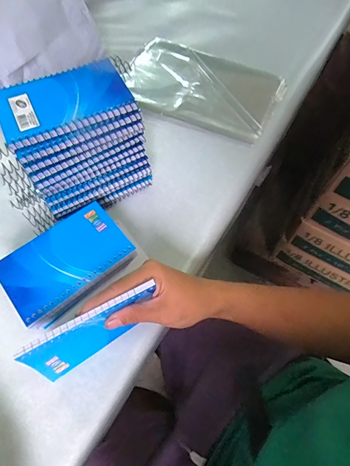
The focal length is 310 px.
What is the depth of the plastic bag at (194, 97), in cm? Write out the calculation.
Opposite edges: (129, 66), (272, 112)
Real span: about 24.6 cm
Span in pixels = sqrt((272 - 129)^2 + (112 - 66)^2) = 150 px
Distance = focal length * real span / span in pixels = 310 * 24.6 / 150 = 50.8 cm
